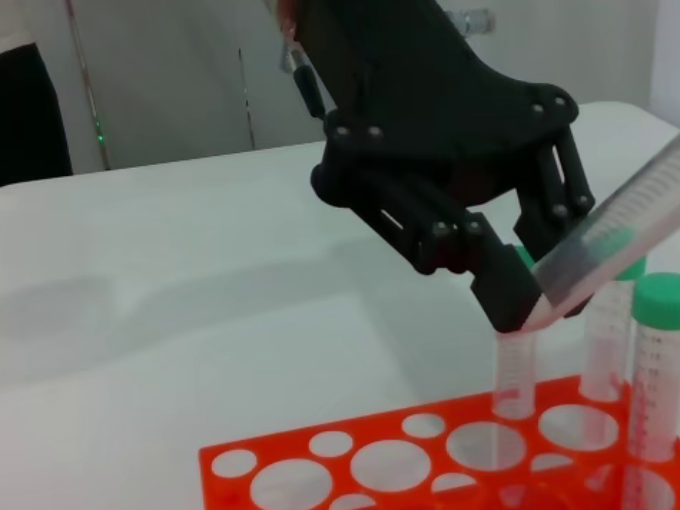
| measured depth of pixel [236, 88] (m) | 2.0 |
| pixel [199, 100] depth from viewpoint (m) | 2.0 |
| pixel [381, 398] observed depth (m) | 0.5 |
